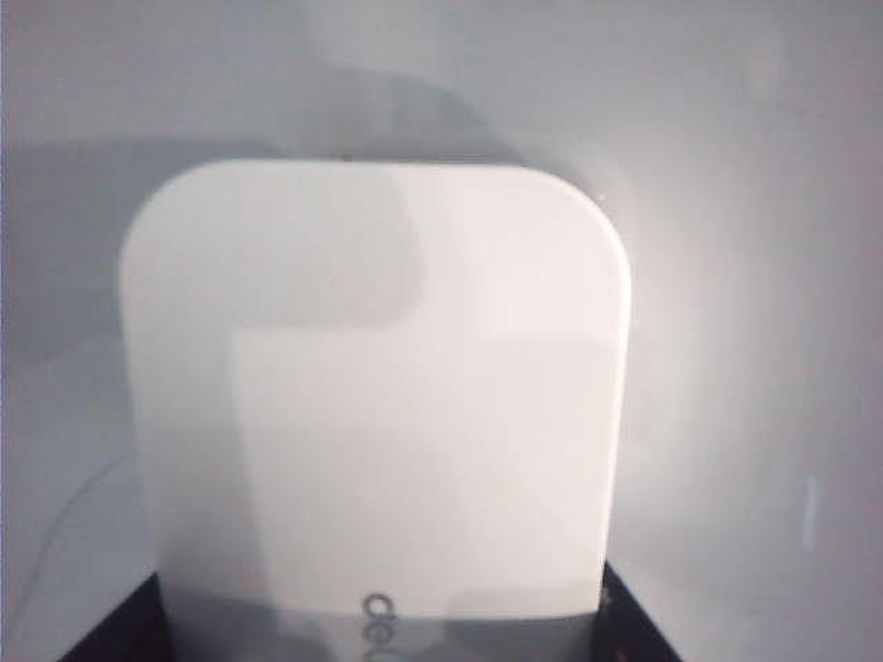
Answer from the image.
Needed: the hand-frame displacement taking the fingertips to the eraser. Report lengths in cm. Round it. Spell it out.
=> zero centimetres to the left; three centimetres up; zero centimetres forward
